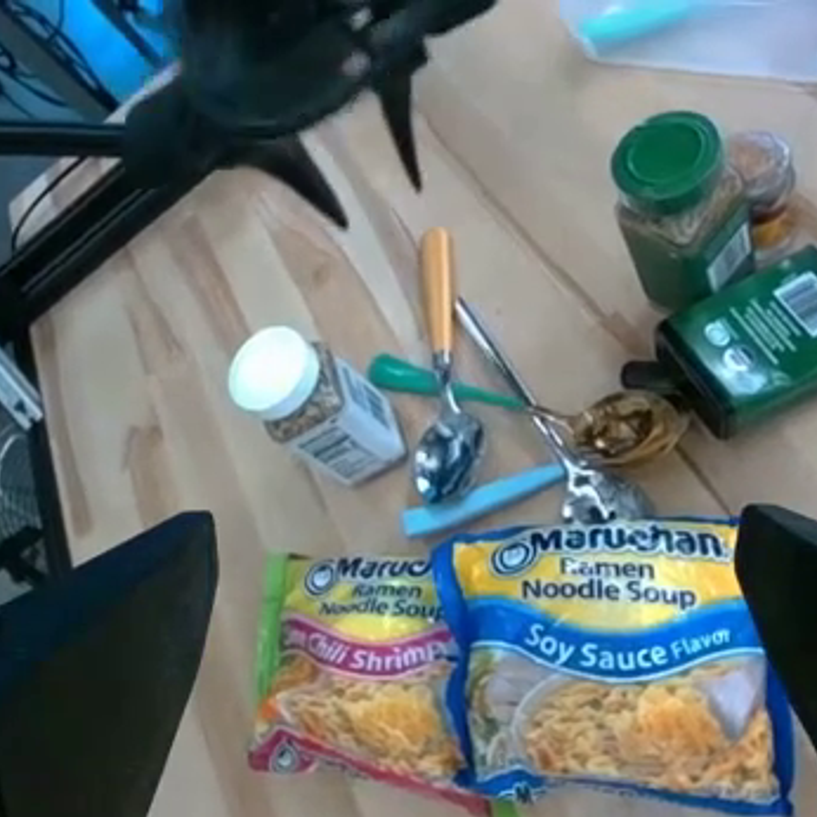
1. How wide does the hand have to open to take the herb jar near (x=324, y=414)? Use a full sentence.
From the image, the width of the herb jar near (x=324, y=414) is estimated at 51 millimeters.
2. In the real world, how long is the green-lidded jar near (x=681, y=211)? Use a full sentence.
The object referred to as the green-lidded jar near (x=681, y=211) is roughly 82 millimeters long.
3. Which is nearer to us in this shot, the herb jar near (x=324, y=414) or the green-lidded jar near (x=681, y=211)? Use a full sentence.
Between the green-lidded jar near (x=681, y=211) and the herb jar near (x=324, y=414), the nearer to the camera turns out to be the green-lidded jar.
